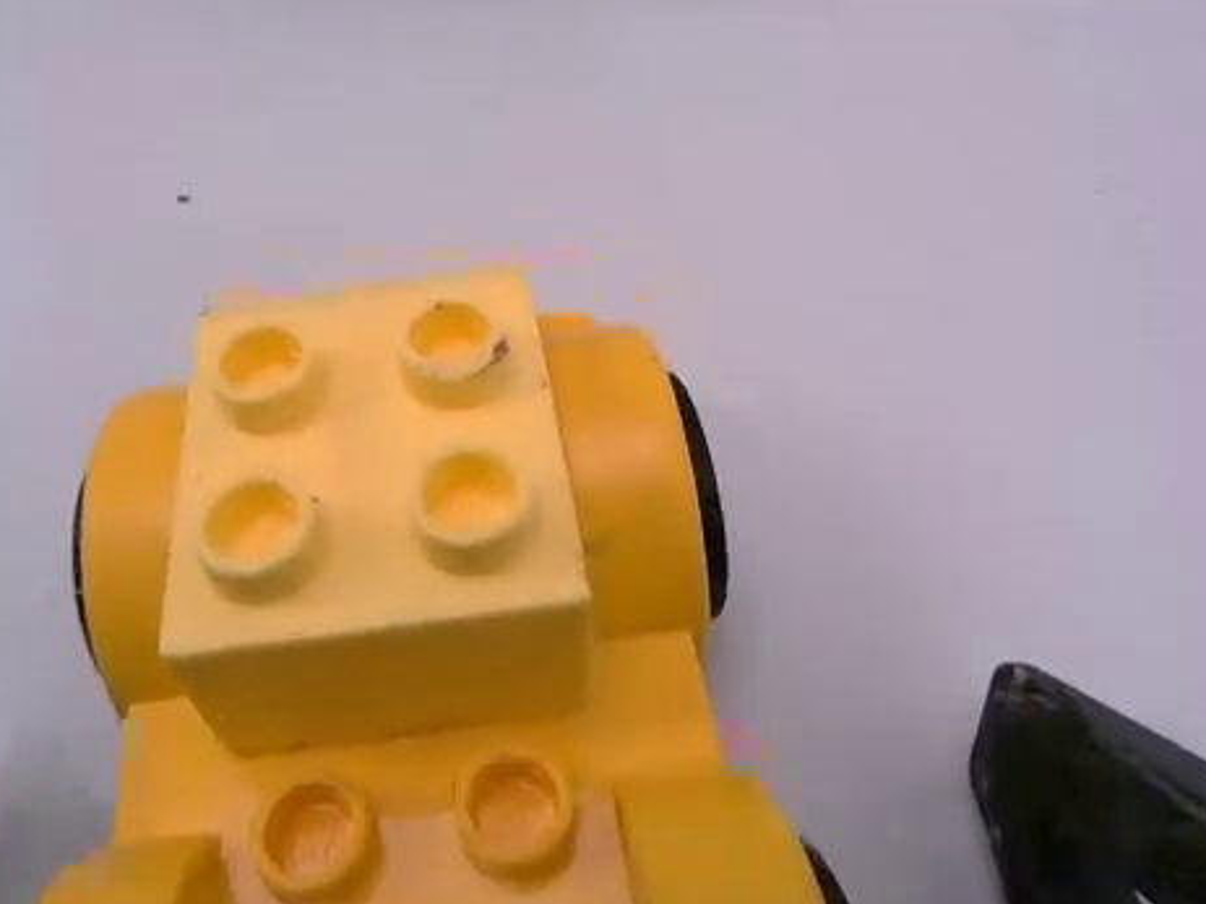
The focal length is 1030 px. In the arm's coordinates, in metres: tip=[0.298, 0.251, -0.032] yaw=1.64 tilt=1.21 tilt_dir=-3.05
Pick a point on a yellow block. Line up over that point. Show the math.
Yellow block: pixel (376, 501)
Going straight down, the gripper lands at: (479, 730)
Offset right in the image ≈ -0.006 m
Offset up in the image ≈ 0.006 m
Image right, in the arm's axes = (cos(yaw), sin(yaw)) = (cos(1.64), sin(1.64)) = (-0.069, 0.998)
Image up, in the arm's axes = (-sin(yaw), cos(yaw)) = (-0.998, -0.069)
Move = offset right · image right + offset up · image up = -0.006 · (-0.069, 0.998) + 0.006 · (-0.998, -0.069) = (-0.006, -0.006) m
Target = tip + move = (0.298, 0.251) + (-0.006, -0.006) = (0.292, 0.245) m
Distance to move = √((-0.006)² + (-0.006)²) = 0.008 m
Lined up before moving (within 0.02 m)? 0.008 < 0.02, so yes
